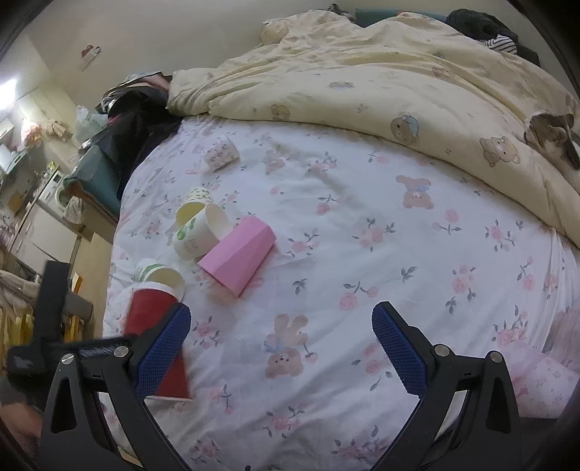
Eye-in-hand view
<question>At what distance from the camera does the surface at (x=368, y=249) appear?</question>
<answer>256 millimeters</answer>
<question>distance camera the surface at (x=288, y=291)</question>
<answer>266 millimeters</answer>
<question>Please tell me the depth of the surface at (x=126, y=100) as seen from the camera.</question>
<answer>769 millimeters</answer>
